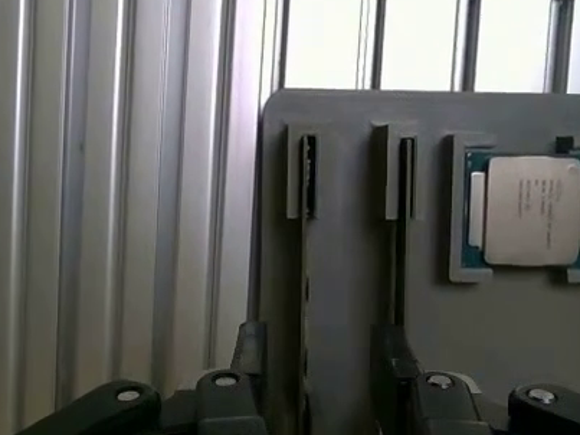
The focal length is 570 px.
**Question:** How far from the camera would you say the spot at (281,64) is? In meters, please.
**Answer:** That's 0.233m.

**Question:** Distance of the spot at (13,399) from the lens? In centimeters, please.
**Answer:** Close to 23.7cm.

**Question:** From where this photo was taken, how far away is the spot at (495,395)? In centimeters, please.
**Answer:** Roughly 24.1cm from the viewpoint.

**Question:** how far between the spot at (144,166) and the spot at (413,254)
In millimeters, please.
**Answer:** About 116mm.

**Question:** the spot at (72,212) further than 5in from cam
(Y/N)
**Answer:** Y

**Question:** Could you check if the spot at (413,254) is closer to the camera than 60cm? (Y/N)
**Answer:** Y

